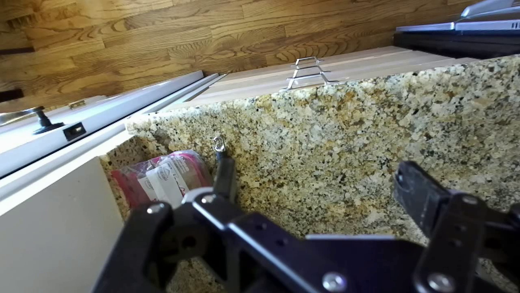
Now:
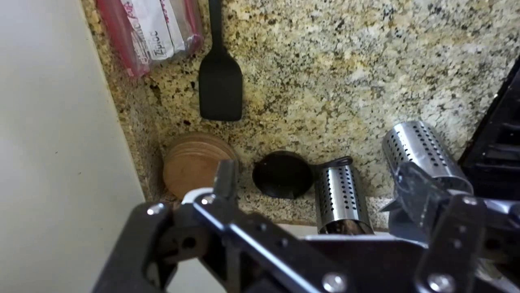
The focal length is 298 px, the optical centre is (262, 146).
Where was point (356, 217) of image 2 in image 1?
out of view
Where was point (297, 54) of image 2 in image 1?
[309, 207]
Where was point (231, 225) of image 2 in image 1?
on the gripper
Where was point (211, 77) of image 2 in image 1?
hidden
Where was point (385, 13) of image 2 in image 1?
[381, 162]
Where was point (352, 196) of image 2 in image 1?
out of view
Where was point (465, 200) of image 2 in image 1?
on the gripper
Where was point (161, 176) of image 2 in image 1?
out of view
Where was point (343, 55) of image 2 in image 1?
[354, 202]
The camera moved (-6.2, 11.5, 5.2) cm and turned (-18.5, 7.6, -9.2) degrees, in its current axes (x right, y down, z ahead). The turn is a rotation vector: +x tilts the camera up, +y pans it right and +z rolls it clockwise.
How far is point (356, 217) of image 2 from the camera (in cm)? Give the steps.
In image 1: out of view, so can't triangulate
Depth by eye ≈ 62.0 cm
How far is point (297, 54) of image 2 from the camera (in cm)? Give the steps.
In image 1: (309, 207)
Lens distortion: small
Without the rotation = (309, 207) rotated by (18.5, -7.6, 9.2) degrees = (266, 113)
Shift in y = 113 − 54 = 59 px
Pixels from centre = 113 − 146 = -33 px
Depth = (focal length × move down − pixels from centre × move ahead) / shift = (298 × 11.5 − (-33) × 5.2) / 59 = (3427 − (-171.6)) / 59 = 3598.6 / 59 = 61.0 cm
